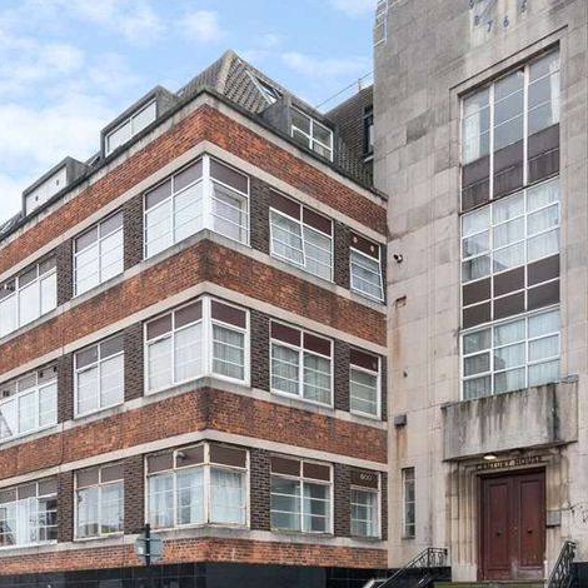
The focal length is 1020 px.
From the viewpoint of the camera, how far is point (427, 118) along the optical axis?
29.5m

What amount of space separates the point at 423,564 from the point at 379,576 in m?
1.49

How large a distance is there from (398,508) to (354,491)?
5.09 ft

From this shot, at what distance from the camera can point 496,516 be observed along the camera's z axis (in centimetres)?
2598

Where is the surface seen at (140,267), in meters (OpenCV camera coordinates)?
(-3.89, -0.68, 25.90)

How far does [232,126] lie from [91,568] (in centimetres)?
1198

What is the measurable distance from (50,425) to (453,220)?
12.9m

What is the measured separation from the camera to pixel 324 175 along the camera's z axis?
2791 cm

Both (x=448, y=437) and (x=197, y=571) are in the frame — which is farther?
(x=448, y=437)

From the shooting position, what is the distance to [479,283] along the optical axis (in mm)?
27176

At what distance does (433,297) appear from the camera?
28.2m

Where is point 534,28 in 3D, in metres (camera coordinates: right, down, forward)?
(6.28, -6.92, 26.83)

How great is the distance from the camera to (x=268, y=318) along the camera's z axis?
83.0ft

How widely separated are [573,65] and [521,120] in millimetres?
1996

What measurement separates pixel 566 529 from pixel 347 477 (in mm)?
5960

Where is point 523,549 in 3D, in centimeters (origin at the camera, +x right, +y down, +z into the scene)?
(571, 637, 2506)

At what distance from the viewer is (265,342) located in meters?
25.1

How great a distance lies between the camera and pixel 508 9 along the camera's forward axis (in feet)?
91.0

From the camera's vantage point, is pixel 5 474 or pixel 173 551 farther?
pixel 5 474

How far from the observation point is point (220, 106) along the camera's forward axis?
24818 mm
